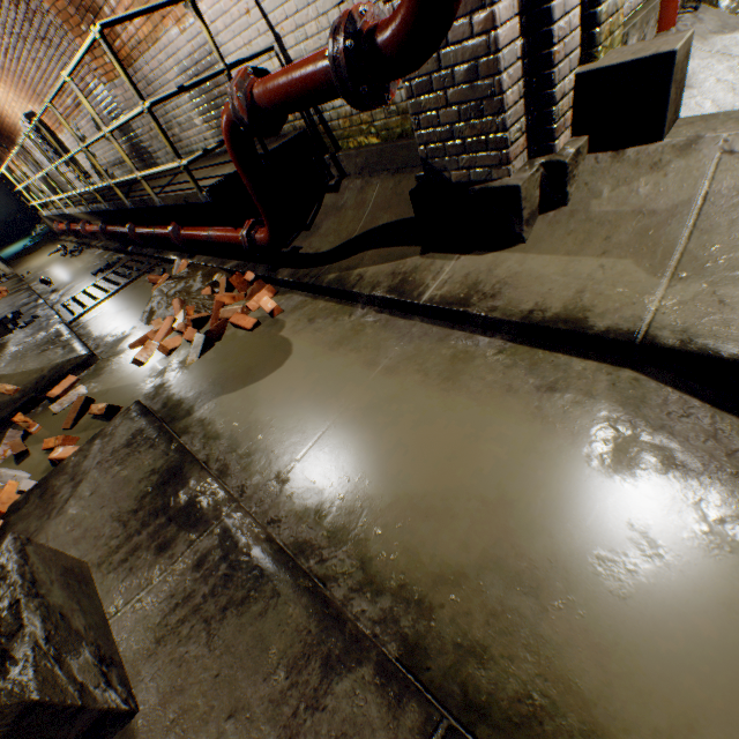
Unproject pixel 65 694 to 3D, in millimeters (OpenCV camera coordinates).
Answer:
(-914, 977, 1110)

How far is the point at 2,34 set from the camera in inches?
263

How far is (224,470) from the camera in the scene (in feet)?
7.34

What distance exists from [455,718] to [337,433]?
1295mm

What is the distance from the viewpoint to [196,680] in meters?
1.32

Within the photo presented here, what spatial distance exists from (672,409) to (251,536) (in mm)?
1961

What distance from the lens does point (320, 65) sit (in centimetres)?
184

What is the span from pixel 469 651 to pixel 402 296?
6.73 feet

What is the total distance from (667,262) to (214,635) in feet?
8.88

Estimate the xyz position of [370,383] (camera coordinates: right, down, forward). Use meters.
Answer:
(0.00, 0.09, 2.32)

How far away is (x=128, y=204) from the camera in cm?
527

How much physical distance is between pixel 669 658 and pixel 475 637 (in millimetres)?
578

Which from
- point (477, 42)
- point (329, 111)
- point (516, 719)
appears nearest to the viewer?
point (516, 719)

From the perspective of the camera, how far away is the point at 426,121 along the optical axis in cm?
242

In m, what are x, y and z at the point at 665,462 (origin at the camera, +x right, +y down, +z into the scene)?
(1.19, 0.37, 1.49)

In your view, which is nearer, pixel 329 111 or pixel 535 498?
pixel 535 498

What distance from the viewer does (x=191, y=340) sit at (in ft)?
11.4

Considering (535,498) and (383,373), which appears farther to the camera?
(383,373)

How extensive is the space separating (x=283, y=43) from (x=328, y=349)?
3.07 meters

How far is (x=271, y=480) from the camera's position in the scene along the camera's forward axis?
2.05 metres

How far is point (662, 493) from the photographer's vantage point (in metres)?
1.42

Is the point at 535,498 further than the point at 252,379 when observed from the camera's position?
No

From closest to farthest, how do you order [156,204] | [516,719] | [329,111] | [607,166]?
[516,719]
[607,166]
[329,111]
[156,204]
